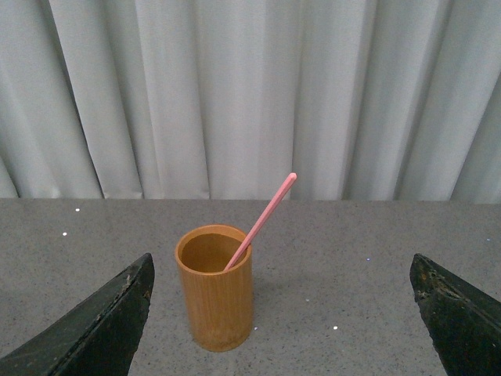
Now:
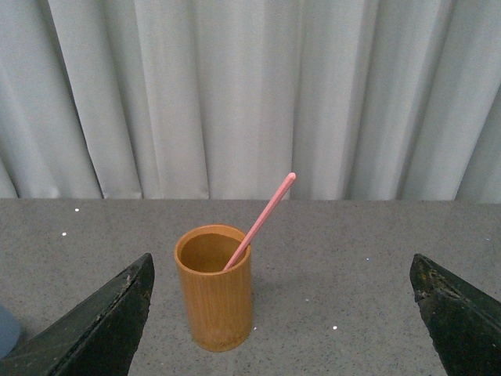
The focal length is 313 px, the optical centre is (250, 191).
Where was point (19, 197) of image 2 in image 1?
[20, 196]
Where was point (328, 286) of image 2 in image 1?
[328, 286]
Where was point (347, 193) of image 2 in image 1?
[348, 193]
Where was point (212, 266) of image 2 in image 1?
[213, 266]
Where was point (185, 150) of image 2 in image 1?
[185, 150]
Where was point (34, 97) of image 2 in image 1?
[34, 97]
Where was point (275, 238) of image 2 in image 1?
[275, 238]
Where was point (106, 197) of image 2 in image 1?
[107, 197]
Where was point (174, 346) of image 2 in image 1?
[174, 346]
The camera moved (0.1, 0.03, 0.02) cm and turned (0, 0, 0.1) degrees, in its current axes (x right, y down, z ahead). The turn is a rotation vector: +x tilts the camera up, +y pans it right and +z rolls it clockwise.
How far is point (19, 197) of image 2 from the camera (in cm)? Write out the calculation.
Match in image 1: (20, 196)
Lens distortion: small
Corrected for the turn = (20, 196) rotated by (0, 0, -0.1) degrees = (20, 196)
Parallax in x = 20 - 19 = 1 px, too small to triangulate
Depth: about 67.8 cm
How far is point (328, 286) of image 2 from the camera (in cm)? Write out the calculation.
Match in image 1: (328, 286)
Lens distortion: small
Corrected for the turn = (328, 286) rotated by (0, 0, -0.1) degrees = (328, 286)
Parallax in x = 328 - 328 = 0 px, too small to triangulate
Depth: about 44.9 cm
